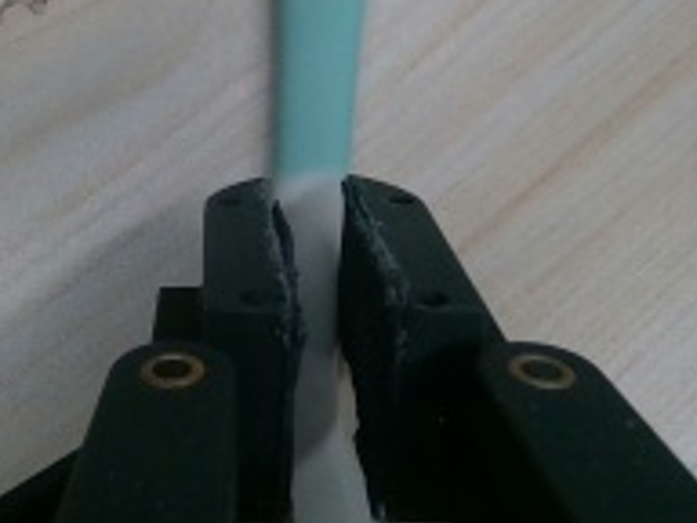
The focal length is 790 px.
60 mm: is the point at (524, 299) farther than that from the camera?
yes
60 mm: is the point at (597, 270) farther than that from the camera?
yes
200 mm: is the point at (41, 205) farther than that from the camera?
no
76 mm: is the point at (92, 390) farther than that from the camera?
yes
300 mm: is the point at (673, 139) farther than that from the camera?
no
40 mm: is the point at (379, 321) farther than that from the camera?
yes
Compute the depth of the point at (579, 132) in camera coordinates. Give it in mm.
132 mm
